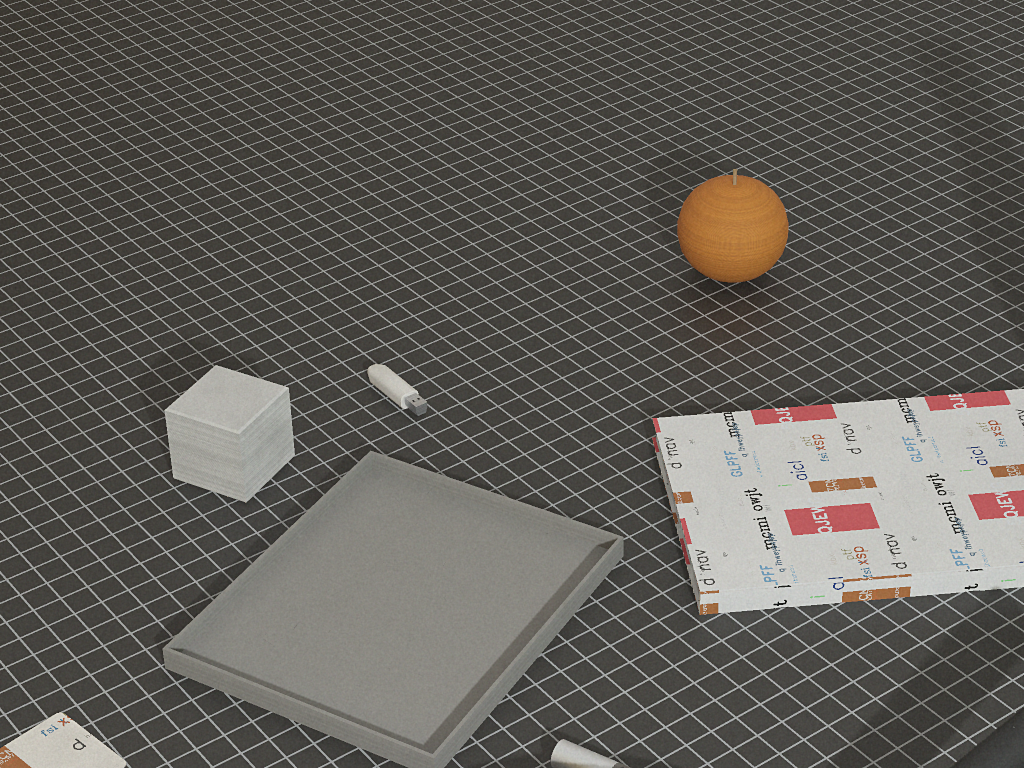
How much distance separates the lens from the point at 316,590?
1.196 metres

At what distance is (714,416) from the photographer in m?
1.298

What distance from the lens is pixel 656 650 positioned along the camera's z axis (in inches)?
45.54

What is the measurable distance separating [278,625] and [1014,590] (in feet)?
1.257

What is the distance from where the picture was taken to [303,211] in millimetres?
1525

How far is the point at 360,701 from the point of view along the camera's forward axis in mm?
1125

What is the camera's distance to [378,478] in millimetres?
1275

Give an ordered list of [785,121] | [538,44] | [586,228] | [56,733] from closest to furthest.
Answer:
[56,733]
[586,228]
[785,121]
[538,44]

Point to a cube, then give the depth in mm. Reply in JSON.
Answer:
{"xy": [230, 433], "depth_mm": 1238}

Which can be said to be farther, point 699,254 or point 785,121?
point 785,121

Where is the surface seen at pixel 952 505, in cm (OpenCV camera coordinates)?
(23.7, 6.5, 122.6)

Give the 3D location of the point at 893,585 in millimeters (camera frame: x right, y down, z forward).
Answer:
(198, 104, 1182)

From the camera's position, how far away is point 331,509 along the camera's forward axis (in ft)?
4.109

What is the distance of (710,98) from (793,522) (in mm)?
513

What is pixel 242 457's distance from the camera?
4.085ft

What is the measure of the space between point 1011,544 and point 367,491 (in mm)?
350

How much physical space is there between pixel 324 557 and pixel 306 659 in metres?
0.081

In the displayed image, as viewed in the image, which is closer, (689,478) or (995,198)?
(689,478)
